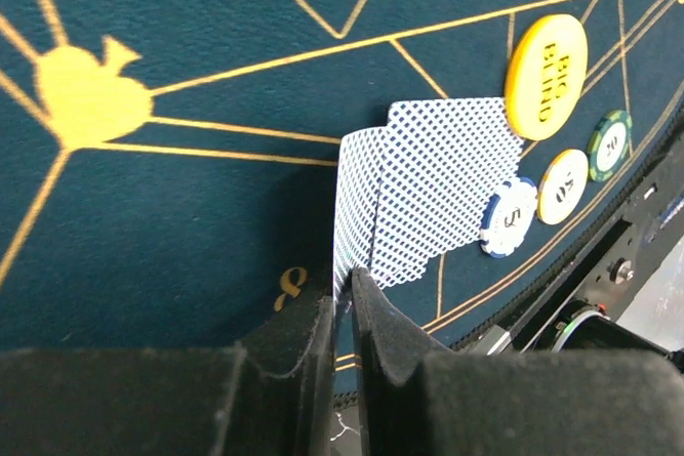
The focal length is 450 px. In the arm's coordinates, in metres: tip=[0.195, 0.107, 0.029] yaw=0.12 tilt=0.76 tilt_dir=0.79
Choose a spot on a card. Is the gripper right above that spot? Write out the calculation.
Card: pixel (355, 211)
Going straight down, the gripper lands at: (343, 273)
Error right in the image ~ 0.006 m
Error up in the image ~ 0.021 m
Image right, in the arm's axes = (cos(yaw), sin(yaw)) = (cos(0.12), sin(0.12)) = (0.993, 0.120)
Image up, in the arm's axes = (-sin(yaw), cos(yaw)) = (-0.120, 0.993)
Move = error right * image right + error up * image up = 0.006 * (0.993, 0.120) + 0.021 * (-0.120, 0.993) = (0.003, 0.022) m
New position = tip + move = (0.195, 0.107) + (0.003, 0.022) = (0.198, 0.129) m
Length of the move = sqrt(0.003**2 + 0.022**2) = 0.022 m
Lined up (within 0.02 m)? 0.022 >= 0.02, so no
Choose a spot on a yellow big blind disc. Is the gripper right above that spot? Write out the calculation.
Yellow big blind disc: pixel (546, 77)
Going straight down, the gripper lands at: (343, 273)
Error right in the image ~ 0.100 m
Error up in the image ~ 0.056 m
Image right, in the arm's axes = (cos(yaw), sin(yaw)) = (cos(0.12), sin(0.12)) = (0.993, 0.120)
Image up, in the arm's axes = (-sin(yaw), cos(yaw)) = (-0.120, 0.993)
Move = error right * image right + error up * image up = 0.100 * (0.993, 0.120) + 0.056 * (-0.120, 0.993) = (0.093, 0.068) m
New position = tip + move = (0.195, 0.107) + (0.093, 0.068) = (0.288, 0.175) m
Length of the move = sqrt(0.093**2 + 0.068**2) = 0.115 m
Lined up (within 0.02 m)? 0.115 >= 0.02, so no
